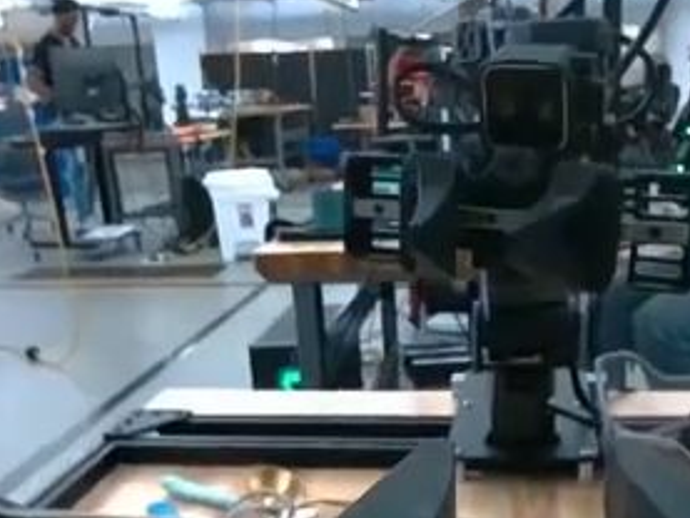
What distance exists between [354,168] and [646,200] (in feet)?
0.54

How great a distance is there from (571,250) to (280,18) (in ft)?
17.17

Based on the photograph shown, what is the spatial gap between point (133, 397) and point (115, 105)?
274.9 centimetres

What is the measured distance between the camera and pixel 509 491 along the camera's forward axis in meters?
0.62

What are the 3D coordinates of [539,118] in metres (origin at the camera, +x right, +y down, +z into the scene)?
(0.099, -0.071, 0.406)

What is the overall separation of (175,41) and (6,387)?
2.78 meters

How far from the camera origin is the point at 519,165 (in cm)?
40.6

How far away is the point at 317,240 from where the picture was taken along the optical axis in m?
1.83

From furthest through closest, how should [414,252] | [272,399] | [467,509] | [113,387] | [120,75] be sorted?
[120,75] → [113,387] → [272,399] → [467,509] → [414,252]

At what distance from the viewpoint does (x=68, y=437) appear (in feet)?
9.82

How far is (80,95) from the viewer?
5486 mm

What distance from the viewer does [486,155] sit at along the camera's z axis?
420 millimetres

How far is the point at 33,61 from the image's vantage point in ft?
17.84

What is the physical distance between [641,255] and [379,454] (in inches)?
14.26

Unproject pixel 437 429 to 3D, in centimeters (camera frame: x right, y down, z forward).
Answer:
(8.5, 15.6, 72.5)

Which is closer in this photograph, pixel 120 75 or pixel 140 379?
pixel 140 379

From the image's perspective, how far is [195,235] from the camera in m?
5.73

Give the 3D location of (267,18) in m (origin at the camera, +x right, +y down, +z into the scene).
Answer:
(-0.459, -1.504, 5.375)

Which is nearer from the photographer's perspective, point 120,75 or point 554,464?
point 554,464

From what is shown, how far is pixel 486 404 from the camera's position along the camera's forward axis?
740 mm

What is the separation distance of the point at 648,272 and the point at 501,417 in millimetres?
297

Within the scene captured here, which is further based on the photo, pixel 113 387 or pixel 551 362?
pixel 113 387

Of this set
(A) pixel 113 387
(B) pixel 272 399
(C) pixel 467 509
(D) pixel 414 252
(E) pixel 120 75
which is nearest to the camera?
(D) pixel 414 252
